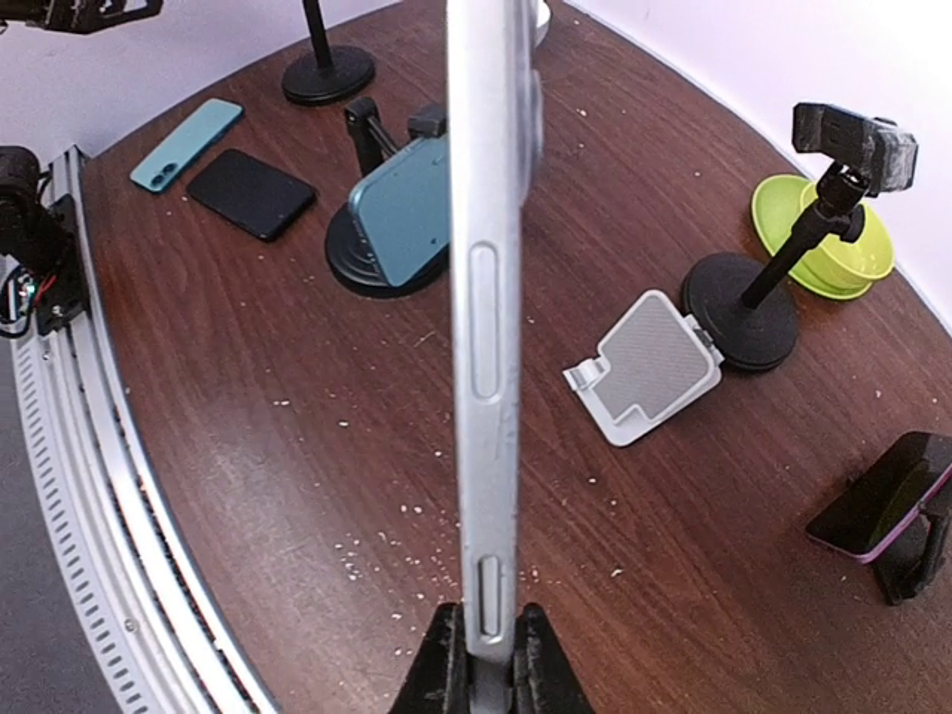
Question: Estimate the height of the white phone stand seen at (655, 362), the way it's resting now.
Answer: 98 millimeters

